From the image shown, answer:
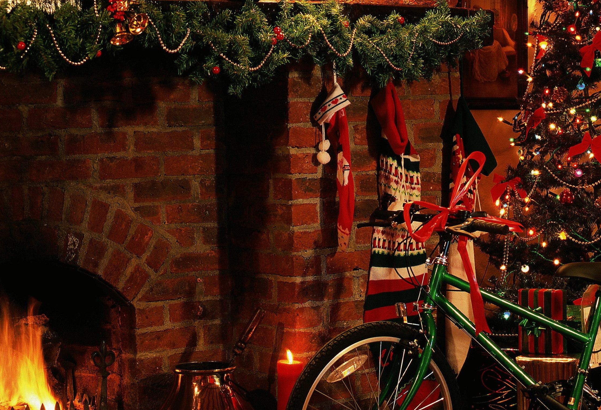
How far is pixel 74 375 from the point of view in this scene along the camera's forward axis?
3.59m

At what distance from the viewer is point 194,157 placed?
349cm

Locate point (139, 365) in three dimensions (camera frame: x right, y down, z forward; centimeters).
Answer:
(-56, 55, 341)

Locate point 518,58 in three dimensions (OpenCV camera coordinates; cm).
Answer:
(107, -72, 490)

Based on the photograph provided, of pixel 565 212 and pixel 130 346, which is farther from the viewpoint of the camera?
pixel 565 212

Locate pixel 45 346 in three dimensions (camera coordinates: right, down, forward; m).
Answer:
(-0.91, 0.51, 3.52)

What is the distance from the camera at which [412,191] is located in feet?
11.6

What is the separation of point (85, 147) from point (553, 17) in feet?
8.43

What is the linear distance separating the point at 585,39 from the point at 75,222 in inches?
94.0

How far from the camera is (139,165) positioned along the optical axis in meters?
3.38

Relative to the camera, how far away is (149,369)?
3.43 m

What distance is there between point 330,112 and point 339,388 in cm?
96

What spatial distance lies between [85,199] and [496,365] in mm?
1613

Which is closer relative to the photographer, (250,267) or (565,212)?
(250,267)

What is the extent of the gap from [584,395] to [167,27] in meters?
1.75

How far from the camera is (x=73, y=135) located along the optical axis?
10.7ft

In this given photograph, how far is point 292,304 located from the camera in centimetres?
336

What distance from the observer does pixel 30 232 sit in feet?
10.5

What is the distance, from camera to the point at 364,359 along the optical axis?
301cm

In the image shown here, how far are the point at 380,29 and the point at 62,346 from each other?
160cm
